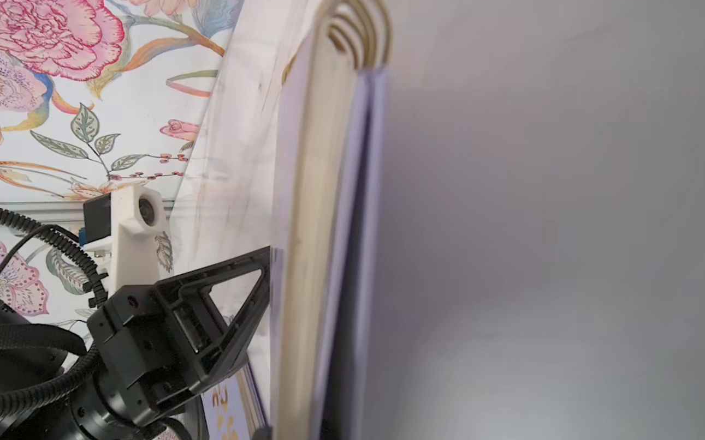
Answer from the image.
What is the depth value of the spot at 113,319? Report lengths in metres. Reply in plain English.
About 0.169 m.
The spot at 669,420 — depth? Report lengths in metres. Reply in plain English.
Approximately 0.089 m.
Estimate how far the spot at 53,23 lies from the spot at 63,193 in the physical scene. Report lengths in metres. Reply in plain English.
0.364 m or so.
